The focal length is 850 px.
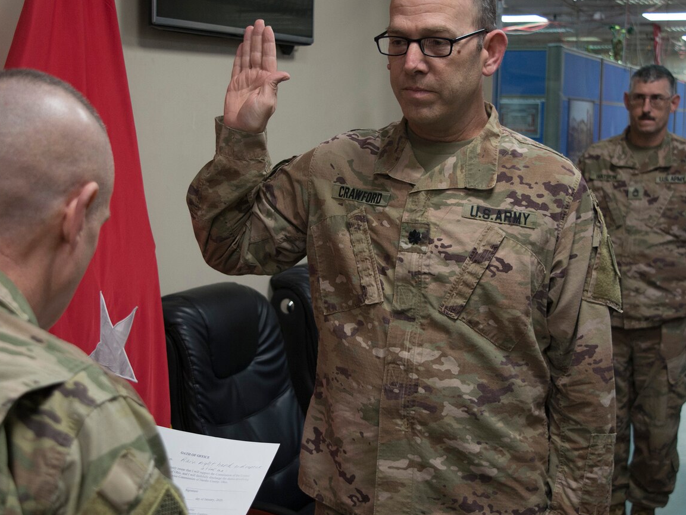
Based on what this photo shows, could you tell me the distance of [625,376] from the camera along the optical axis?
3.53 m

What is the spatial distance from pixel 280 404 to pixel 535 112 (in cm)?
220

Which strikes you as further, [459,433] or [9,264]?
[459,433]

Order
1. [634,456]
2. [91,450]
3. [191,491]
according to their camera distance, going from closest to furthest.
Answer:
[91,450] < [191,491] < [634,456]

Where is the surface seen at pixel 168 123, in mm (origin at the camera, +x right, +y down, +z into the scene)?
(-532, -407, 2576)

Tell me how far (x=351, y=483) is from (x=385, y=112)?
2670 mm

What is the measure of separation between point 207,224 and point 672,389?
2548 mm

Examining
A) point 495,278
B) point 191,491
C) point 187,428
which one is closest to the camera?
point 191,491

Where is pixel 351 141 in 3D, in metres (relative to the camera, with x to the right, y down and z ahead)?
(0.02, -0.23, 1.68)

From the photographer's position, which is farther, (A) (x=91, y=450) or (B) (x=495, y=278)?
(B) (x=495, y=278)

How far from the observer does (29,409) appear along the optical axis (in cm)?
72

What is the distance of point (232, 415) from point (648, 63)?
2.65 metres

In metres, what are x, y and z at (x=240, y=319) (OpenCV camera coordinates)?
(-0.31, 0.19, 2.56)

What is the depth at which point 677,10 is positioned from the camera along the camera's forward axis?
3.99 meters

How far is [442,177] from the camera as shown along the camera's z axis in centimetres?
156

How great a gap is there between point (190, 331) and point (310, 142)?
48.2 inches

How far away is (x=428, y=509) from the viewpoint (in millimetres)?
1508

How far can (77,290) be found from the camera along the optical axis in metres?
1.81

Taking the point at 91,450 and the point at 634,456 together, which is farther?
the point at 634,456

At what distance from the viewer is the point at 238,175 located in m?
1.57

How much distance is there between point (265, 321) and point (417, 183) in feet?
4.08

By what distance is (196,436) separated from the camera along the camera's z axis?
54.5 inches

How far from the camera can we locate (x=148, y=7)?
2429 millimetres
